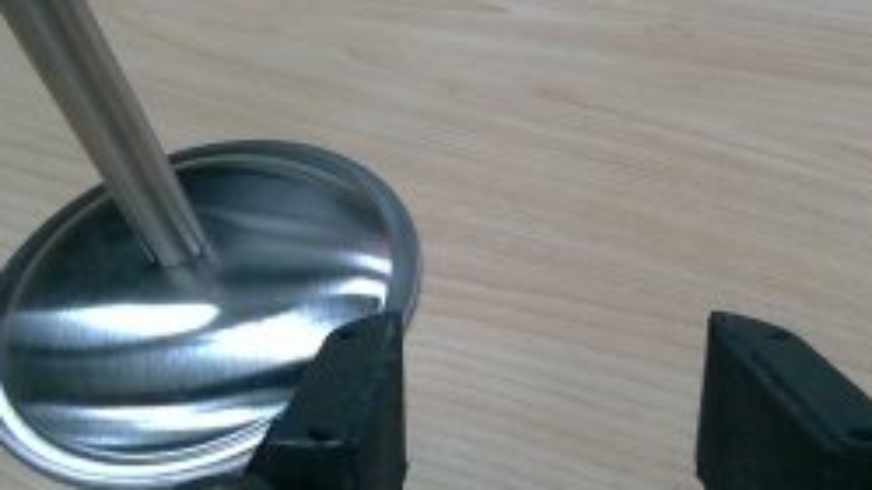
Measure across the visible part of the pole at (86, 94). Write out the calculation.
Actual size ≈ 1.7 cm
Edges: (62, 107), (124, 74)
Apparent size = √((124 − 62)² + (107 − 74)²) = 70 px
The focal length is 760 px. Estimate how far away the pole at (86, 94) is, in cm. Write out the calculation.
Distance = focal length × actual size ÷ apparent size = 760 × 1.7 ÷ 70 = 18.5 cm
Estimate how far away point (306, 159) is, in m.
0.285
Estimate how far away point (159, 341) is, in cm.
23.3
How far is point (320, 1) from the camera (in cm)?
36.3
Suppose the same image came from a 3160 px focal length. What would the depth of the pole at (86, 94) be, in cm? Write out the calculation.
Distance = focal length × actual size ÷ apparent size = 3160 × 1.7 ÷ 70 = 76.7 cm
